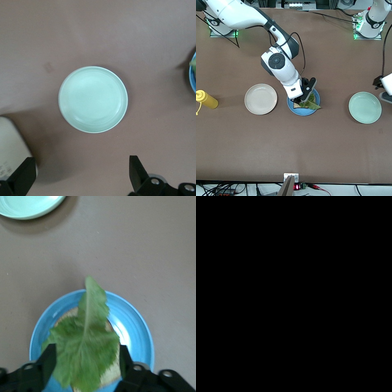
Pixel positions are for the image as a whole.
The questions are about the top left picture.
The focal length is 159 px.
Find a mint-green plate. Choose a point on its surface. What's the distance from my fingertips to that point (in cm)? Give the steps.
Where the fingertips would meet: at (83, 159), depth ≈ 16.4 cm
Mint-green plate: at (93, 99), depth ≈ 47.3 cm
Forward = object depth - fingertip depth = 47.3 - 16.4 = 30.9 cm
Right of the fingertips ≈ 1.0 cm
Down from the fingertips ≈ -6.3 cm
Total distance = sqrt(forward^2 + right^2 + down^2) = sqrt(30.9^2 + 1.0^2 + (-6.3)^2) = 31.6 cm
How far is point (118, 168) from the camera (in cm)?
53.7
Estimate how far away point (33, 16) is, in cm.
43.2
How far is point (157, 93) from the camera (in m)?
0.469
